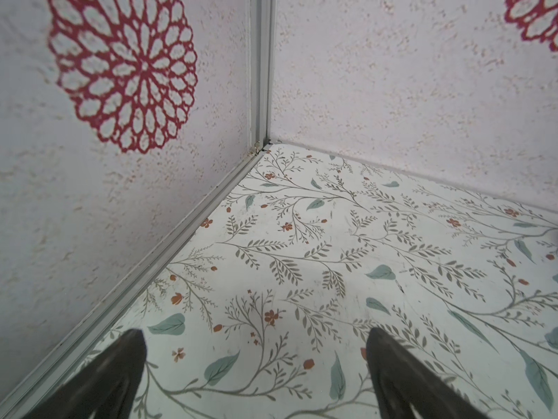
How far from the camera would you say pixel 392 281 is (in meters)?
0.252

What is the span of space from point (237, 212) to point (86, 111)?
0.613ft

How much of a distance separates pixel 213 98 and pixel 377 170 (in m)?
0.279

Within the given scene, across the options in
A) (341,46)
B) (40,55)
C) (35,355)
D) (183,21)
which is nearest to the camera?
(40,55)

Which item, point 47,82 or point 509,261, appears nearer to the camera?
point 47,82

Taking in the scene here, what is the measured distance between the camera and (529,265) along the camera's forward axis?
0.898 ft

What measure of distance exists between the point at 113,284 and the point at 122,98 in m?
0.198

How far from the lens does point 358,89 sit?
1.275ft

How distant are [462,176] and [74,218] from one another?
52.2 cm

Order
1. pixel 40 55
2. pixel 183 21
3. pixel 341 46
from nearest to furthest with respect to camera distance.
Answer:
pixel 40 55
pixel 183 21
pixel 341 46

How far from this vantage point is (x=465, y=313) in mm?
234

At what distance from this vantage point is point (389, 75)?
1.188 ft

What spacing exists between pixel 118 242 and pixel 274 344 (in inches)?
8.09

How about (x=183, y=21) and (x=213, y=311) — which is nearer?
(x=213, y=311)

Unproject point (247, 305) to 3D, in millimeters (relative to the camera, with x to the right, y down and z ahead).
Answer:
(-33, 88, 229)

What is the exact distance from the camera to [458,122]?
36.4cm

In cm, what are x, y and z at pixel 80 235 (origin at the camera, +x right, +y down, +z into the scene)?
(-20.0, 2.5, 22.1)

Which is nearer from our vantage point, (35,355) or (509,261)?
(35,355)

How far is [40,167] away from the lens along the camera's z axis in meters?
0.179

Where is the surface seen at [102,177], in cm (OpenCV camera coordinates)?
(-18.2, -3.1, 22.7)

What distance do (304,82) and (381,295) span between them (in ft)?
1.131

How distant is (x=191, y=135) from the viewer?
32.7 centimetres

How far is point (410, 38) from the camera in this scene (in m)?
0.330
